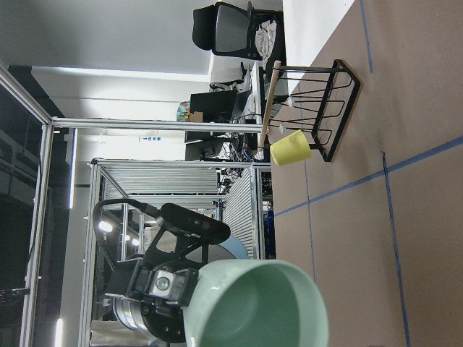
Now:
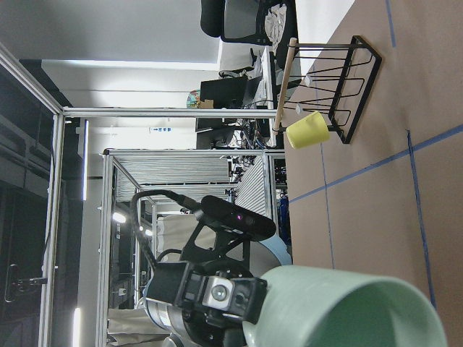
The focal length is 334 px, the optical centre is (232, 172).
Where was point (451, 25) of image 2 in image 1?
[421, 57]
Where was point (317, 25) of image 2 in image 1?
[304, 45]
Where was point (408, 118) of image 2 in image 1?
[383, 141]
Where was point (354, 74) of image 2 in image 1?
[336, 96]
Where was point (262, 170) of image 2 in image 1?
[250, 182]
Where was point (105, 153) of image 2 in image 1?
[93, 163]
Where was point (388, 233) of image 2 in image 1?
[365, 249]
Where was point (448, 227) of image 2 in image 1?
[418, 246]
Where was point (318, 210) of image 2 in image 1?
[301, 224]
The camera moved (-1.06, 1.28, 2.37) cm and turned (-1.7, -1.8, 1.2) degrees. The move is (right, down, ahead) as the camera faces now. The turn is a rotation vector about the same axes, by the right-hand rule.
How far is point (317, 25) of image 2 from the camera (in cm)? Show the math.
In image 1: (304, 45)
Lens distortion: small
Without the rotation = (304, 45) rotated by (1.7, 1.8, -1.2) degrees = (313, 31)
Disparity in y = 31 - 25 = 6 px, too small to triangulate
Depth by eye ≈ 129.5 cm
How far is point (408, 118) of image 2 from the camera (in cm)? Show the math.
In image 1: (383, 141)
Lens distortion: small
Without the rotation = (383, 141) rotated by (1.7, 1.8, -1.2) degrees = (396, 127)
Disparity in x = 396 - 408 = -12 px
Pixels from centre = 396 - 232 = 164 px
Depth = (focal length · move right - pixels from centre · move ahead) / disparity = (334 · (-1.06) - 164 · 2.37) / (-12) = (-354.04 - 388.68) / (-12) = -742.72 / (-12) = 61.9 cm
